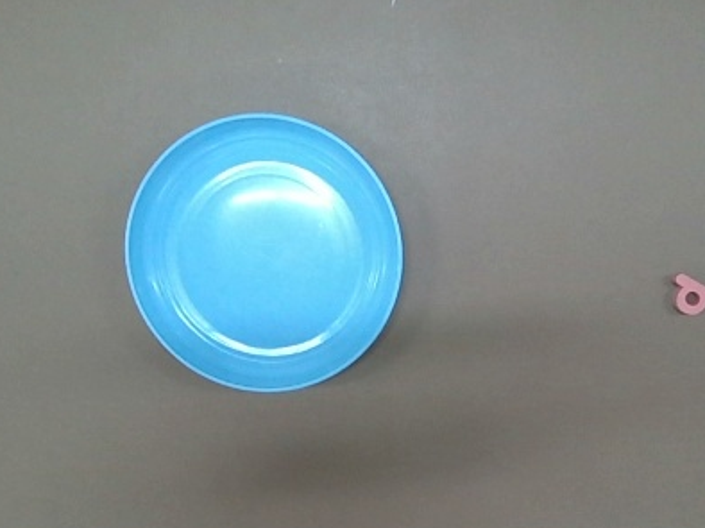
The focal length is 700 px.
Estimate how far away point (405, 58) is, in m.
0.493
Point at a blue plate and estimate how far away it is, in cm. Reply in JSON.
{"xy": [262, 237], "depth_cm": 51.3}
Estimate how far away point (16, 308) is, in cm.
52.4
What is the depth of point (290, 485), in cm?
55.8
